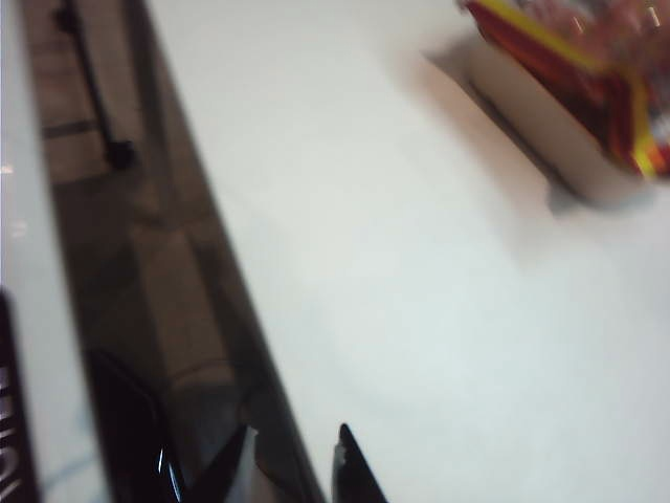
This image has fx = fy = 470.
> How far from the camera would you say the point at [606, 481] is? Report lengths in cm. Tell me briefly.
Approximately 23.5 centimetres.
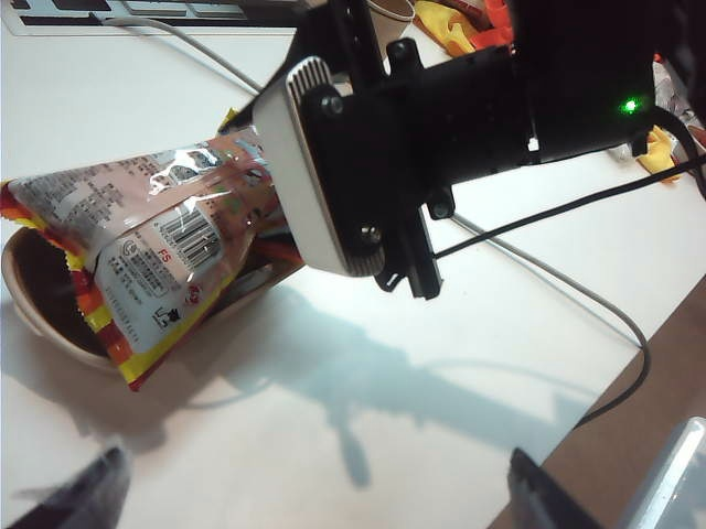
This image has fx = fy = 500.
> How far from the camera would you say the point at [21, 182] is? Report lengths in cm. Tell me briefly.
Approximately 26.8 centimetres.
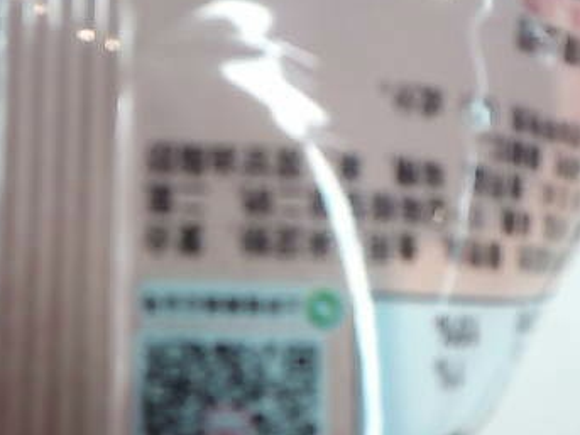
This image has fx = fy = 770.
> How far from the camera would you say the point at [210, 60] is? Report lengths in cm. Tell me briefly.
Approximately 4.8 centimetres.
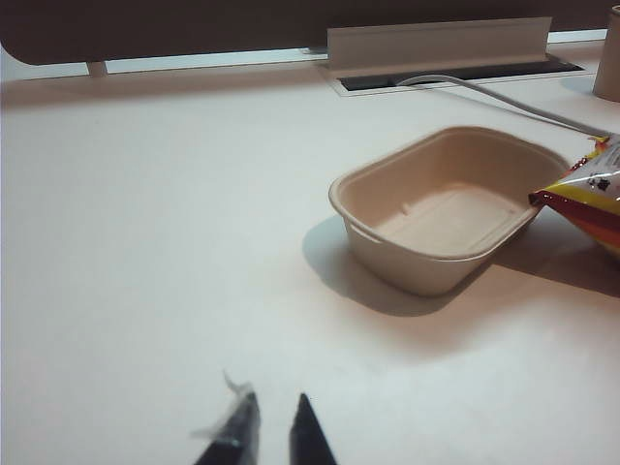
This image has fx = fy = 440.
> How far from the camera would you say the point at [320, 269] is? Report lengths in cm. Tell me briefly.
Approximately 30.4 centimetres.
